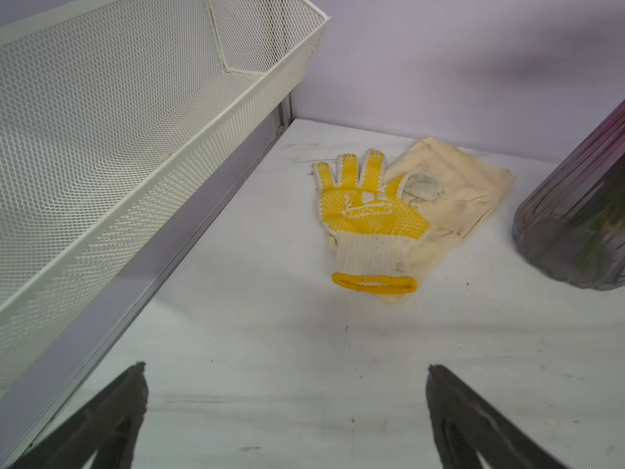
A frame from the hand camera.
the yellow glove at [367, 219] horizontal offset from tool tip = 0.085 m to the right
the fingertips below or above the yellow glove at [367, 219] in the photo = below
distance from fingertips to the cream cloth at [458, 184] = 0.345 m
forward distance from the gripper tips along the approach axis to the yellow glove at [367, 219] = 0.213 m
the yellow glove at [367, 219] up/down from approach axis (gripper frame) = 0.047 m down
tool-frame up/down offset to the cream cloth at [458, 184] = 0.030 m down
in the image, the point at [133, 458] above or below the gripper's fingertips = below
